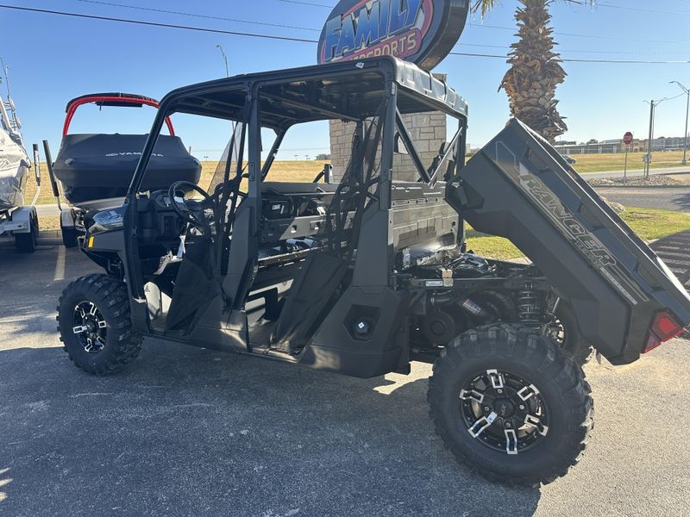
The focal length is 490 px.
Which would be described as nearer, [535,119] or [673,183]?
[535,119]

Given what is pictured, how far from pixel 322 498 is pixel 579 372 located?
5.06 ft

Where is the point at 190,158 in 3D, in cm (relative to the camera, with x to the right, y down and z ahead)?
(-289, -186, 915)

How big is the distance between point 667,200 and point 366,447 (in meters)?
19.1

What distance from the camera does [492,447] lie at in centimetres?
278

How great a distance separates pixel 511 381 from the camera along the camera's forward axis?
107 inches

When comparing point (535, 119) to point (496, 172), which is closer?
point (496, 172)

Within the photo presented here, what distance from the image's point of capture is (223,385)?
13.4ft

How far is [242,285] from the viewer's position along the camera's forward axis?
11.6 feet

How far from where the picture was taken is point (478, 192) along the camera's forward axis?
285cm

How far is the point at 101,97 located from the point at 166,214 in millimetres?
6561

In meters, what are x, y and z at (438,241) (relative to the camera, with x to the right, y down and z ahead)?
(0.77, -0.14, 4.05)

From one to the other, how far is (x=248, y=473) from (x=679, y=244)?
9255 mm

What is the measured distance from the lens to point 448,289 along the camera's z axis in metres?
3.00

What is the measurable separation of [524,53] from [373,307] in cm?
1235

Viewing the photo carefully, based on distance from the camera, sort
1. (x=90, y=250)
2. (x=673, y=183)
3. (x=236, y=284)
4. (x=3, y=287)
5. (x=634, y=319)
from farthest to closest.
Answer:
(x=673, y=183) > (x=3, y=287) > (x=90, y=250) > (x=236, y=284) > (x=634, y=319)

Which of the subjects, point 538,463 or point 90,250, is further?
point 90,250

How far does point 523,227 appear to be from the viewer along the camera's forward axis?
2.75 meters

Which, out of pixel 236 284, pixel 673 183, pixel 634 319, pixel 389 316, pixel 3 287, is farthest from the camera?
pixel 673 183

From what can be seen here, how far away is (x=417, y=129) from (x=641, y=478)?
4932 mm

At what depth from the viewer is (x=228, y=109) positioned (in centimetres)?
410

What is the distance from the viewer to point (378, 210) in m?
2.97

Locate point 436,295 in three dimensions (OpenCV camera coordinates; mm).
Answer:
(569, 233, 3043)
